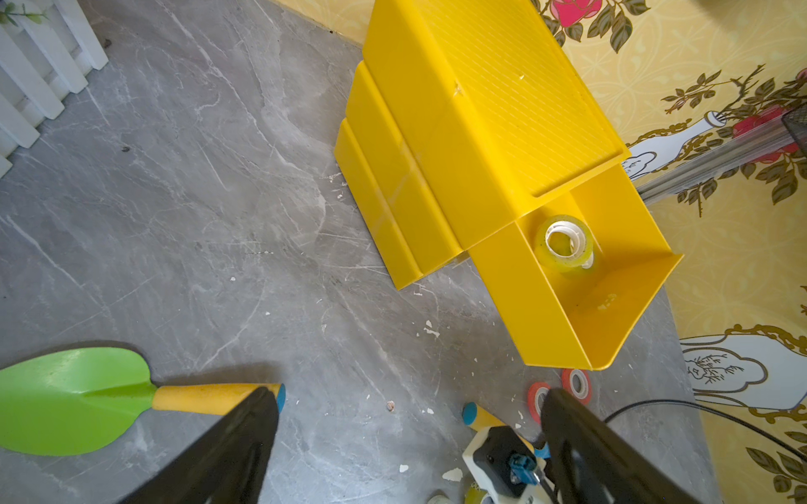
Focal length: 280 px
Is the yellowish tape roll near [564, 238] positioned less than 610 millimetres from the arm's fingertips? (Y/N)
Y
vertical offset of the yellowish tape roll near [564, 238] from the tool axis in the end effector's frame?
33 millimetres down
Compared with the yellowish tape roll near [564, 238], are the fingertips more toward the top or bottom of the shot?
bottom
